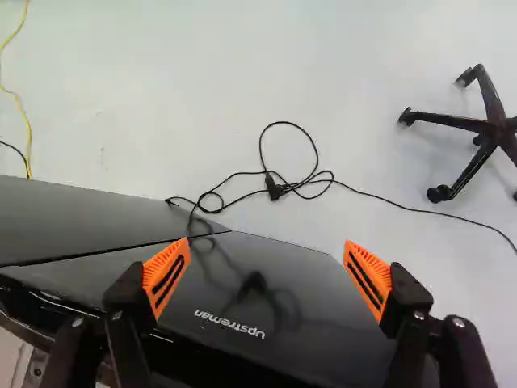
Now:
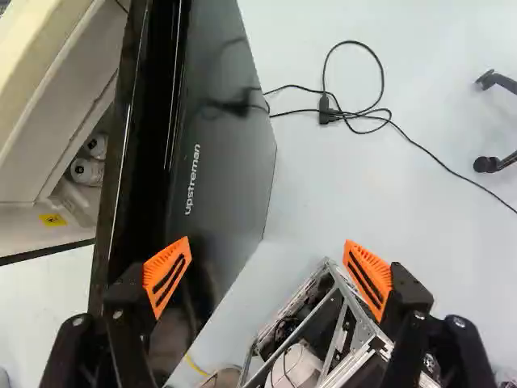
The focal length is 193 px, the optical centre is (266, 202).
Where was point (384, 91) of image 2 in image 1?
[319, 156]
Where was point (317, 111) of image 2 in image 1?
[266, 190]
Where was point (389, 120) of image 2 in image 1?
[333, 179]
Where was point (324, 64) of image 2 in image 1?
[259, 147]
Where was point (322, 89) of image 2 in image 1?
[264, 169]
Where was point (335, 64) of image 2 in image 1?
[269, 144]
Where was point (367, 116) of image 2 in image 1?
[311, 182]
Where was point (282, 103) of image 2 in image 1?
[233, 192]
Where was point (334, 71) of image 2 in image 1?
[270, 151]
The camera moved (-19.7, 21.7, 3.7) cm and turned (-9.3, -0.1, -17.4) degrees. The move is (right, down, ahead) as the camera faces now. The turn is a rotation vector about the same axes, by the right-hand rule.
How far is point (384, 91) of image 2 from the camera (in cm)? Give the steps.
Match in image 1: (319, 156)
Lens distortion: small
With the camera's turn undone = (319, 156) rotated by (9.3, 0.1, 17.4) degrees = (339, 141)
Shift in y = 141 - 91 = 50 px
Pixels from centre = 141 - 202 = -61 px
Depth = (focal length * move down - pixels from centre * move ahead) / shift = (193 * 21.7 - (-61) * 3.7) / 50 = (4188.1 - (-225.7)) / 50 = 4413.8 / 50 = 88.3 cm
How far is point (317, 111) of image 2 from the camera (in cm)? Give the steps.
Match in image 1: (266, 190)
Lens distortion: small
With the camera's turn undone = (266, 190) rotated by (9.3, 0.1, 17.4) degrees = (275, 159)
Shift in y = 159 - 111 = 48 px
Pixels from centre = 159 - 202 = -43 px
Depth = (focal length * move down - pixels from centre * move ahead) / shift = (193 * 21.7 - (-43) * 3.7) / 48 = (4188.1 - (-159.1)) / 48 = 4347.2 / 48 = 90.6 cm
